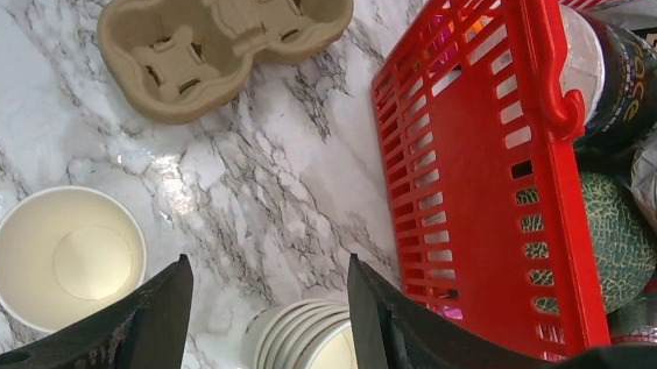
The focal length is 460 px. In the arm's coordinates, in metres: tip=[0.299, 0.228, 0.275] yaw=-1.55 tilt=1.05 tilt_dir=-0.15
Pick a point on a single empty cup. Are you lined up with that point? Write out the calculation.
Single empty cup: pixel (66, 257)
Where the gripper would land if lowered vertically: (195, 282)
Gap right in the picture ~ -0.104 m
Gap up in the picture ~ 0.020 m
Picture right, in the arm's axes = (cos(yaw), sin(yaw)) = (cos(-1.55), sin(-1.55)) = (0.021, -1.000)
Picture up, in the arm's axes = (-sin(yaw), cos(yaw)) = (1.000, 0.021)
Move = gap right * picture right + gap up * picture up = -0.104 * (0.021, -1.000) + 0.020 * (1.000, 0.021) = (0.018, 0.104) m
Target = tip + move = (0.299, 0.228) + (0.018, 0.104) = (0.317, 0.332) m
Distance to move = sqrt(0.018**2 + 0.104**2) = 0.106 m
Lined up (within 0.02 m)? 0.106 >= 0.02, so no
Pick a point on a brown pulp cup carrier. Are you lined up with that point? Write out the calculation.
Brown pulp cup carrier: pixel (226, 25)
Where the gripper would land if lowered vertically: (195, 282)
Gap right in the picture ~ 0.013 m
Gap up in the picture ~ 0.203 m
Picture right, in the arm's axes = (cos(yaw), sin(yaw)) = (cos(-1.55), sin(-1.55)) = (0.021, -1.000)
Picture up, in the arm's axes = (-sin(yaw), cos(yaw)) = (1.000, 0.021)
Move = gap right * picture right + gap up * picture up = 0.013 * (0.021, -1.000) + 0.203 * (1.000, 0.021) = (0.203, -0.009) m
Target = tip + move = (0.299, 0.228) + (0.203, -0.009) = (0.502, 0.219) m
Distance to move = sqrt(0.203**2 + (-0.009)**2) = 0.203 m
Lined up (within 0.02 m)? 0.203 >= 0.02, so no
